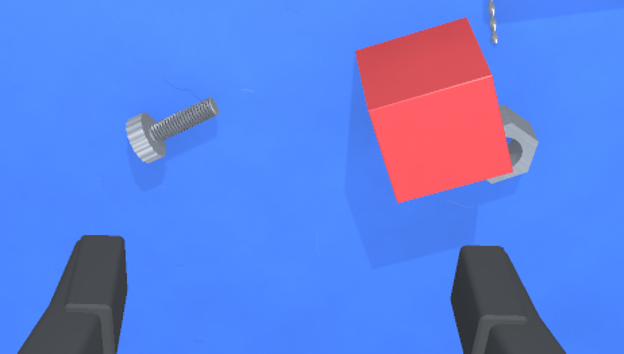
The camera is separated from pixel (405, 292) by 550mm.
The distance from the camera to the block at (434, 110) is 412mm.
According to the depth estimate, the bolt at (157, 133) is 454mm from the camera.
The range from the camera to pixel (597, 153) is 500mm.
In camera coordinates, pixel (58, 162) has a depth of 479mm.
